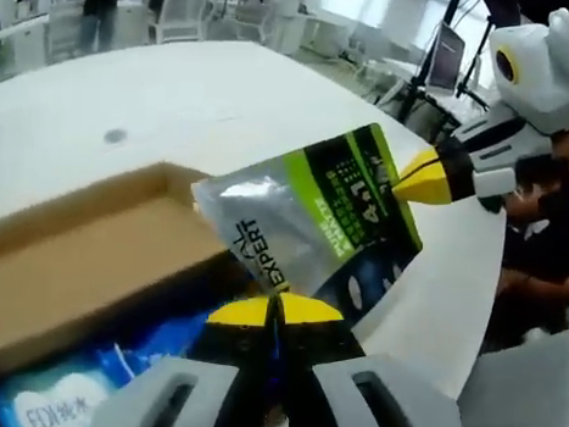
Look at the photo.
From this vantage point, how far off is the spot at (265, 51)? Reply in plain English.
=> Around 34.2 inches.
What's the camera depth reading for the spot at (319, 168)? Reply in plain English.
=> About 6.5 inches.
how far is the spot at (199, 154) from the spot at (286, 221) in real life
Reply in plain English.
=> Just about 10.7 inches.
